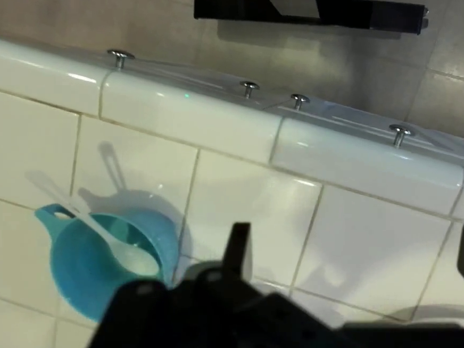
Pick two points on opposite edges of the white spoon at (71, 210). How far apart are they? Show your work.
True size ≈ 15.4 cm
Endpoints: (26, 176), (155, 274)
Size in pixels = sqrt((155 - 26)^2 + (274 - 176)^2) = 162 px
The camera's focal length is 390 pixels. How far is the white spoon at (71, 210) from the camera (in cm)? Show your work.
Depth = focal length * true size / size in pixels = 390 * 15.4 / 162 = 37.1 cm
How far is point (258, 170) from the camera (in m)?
0.336
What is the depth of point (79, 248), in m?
0.328
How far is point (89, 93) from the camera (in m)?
0.340
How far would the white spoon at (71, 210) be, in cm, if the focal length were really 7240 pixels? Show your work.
Depth = focal length * true size / size in pixels = 7240 * 15.4 / 162 = 688.2 cm
